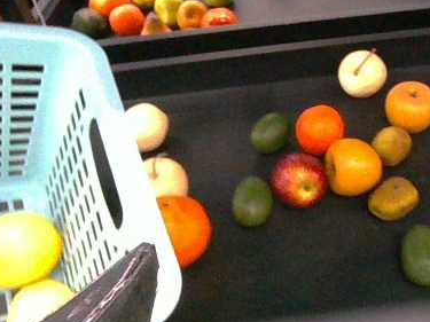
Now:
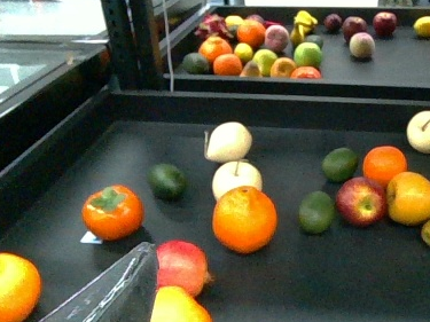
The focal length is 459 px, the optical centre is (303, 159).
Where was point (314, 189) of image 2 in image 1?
[246, 171]
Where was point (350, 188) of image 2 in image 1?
[285, 171]
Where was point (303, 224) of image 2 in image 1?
[240, 219]
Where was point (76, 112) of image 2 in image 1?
out of view
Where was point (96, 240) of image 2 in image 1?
hidden
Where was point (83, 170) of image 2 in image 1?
out of view
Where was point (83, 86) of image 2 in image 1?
out of view
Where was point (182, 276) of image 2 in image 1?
out of view
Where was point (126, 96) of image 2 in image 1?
hidden
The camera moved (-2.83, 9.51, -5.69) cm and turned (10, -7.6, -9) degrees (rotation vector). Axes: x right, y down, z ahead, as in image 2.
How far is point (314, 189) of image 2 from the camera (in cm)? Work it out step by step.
Same point in image 1: (246, 171)
Lens distortion: small
With the camera's turn undone = (246, 171) rotated by (-10, 7.6, 9) degrees = (299, 247)
Shift in y = 247 − 189 = 58 px
Pixels from centre = 247 − 159 = 88 px
Depth = (focal length × move down − pixels from centre × move ahead) ÷ shift = (459 × 9.51 − 88 × (-5.69)) ÷ 58 = (4365.09 − (-500.72)) ÷ 58 = 4865.81 ÷ 58 = 83.9 cm
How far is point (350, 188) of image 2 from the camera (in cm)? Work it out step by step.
Same point in image 1: (285, 171)
Lens distortion: small
With the camera's turn undone = (285, 171) rotated by (-10, 7.6, 9) degrees = (338, 254)
Shift in y = 254 − 188 = 66 px
Pixels from centre = 254 − 159 = 95 px
Depth = (focal length × move down − pixels from centre × move ahead) ÷ shift = (459 × 9.51 − 95 × (-5.69)) ÷ 66 = (4365.09 − (-540.55)) ÷ 66 = 4905.64 ÷ 66 = 74.3 cm
